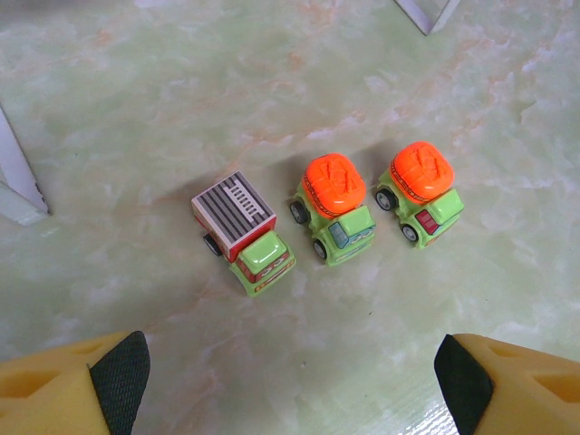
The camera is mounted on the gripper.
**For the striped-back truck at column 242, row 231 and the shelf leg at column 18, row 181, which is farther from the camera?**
shelf leg

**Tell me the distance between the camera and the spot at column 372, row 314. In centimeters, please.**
18

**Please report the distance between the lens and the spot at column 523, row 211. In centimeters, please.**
22

